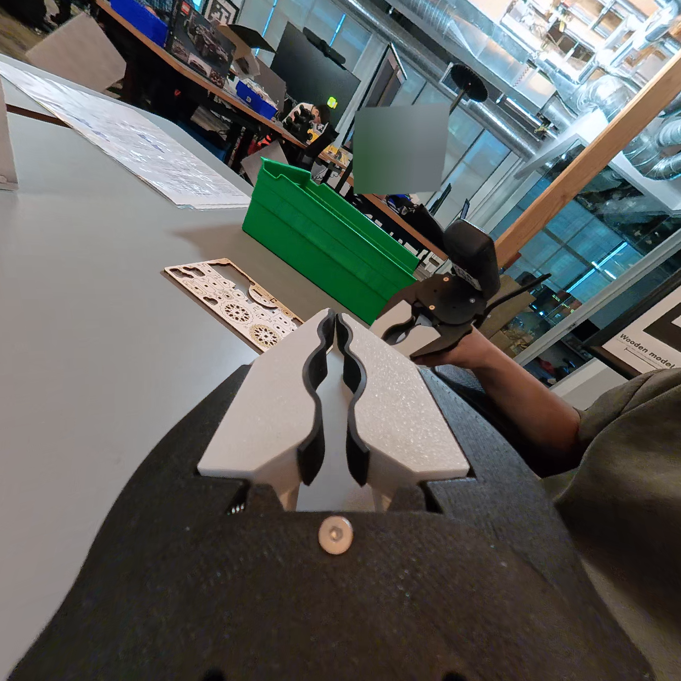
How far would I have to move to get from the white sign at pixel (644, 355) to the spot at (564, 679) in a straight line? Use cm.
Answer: 79.5 centimeters
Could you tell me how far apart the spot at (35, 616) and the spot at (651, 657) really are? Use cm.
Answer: 29.8 centimeters
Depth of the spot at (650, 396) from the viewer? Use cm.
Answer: 29.3 centimeters
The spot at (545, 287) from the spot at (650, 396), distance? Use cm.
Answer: 569.2 centimeters
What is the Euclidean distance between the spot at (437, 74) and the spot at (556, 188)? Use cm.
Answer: 441.6 centimeters
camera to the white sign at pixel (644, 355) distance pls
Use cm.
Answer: 57.5 centimeters
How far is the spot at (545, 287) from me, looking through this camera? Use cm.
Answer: 489.9 centimeters
